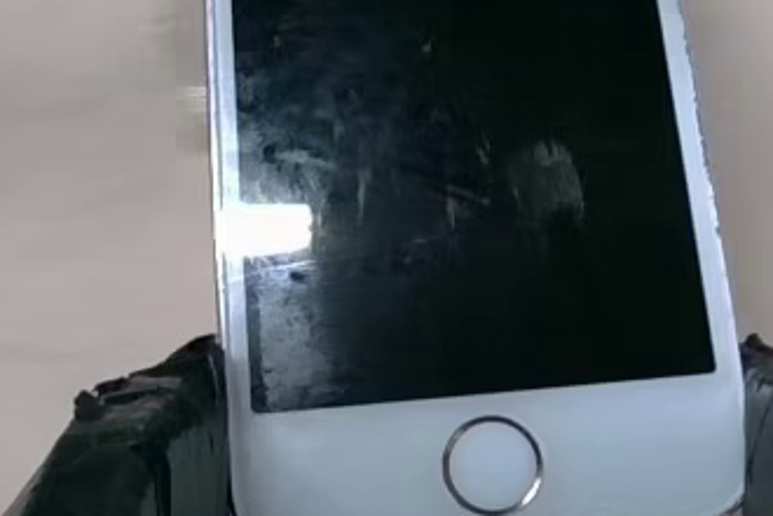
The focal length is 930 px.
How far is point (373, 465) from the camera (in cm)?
9.5
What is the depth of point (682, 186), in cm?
9.9
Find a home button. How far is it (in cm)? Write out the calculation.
Position in the image: (490, 456)
Edges: (443, 465), (542, 465)
Size in pixels = 542 - 443 = 99 px
Real size ≈ 1.0 cm
Depth = focal length × real size / size in pixels = 930 × 1.0 / 99 = 9.4 cm
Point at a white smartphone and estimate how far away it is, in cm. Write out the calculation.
Position in the image: (481, 343)
Edges: (214, 159), (696, 125)
Size in pixels = √((696 - 214)² + (159 - 125)²) = 483 px
Real size ≈ 5.3 cm
Depth = focal length × real size / size in pixels = 930 × 5.3 / 483 = 10.2 cm
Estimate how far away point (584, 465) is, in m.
0.094
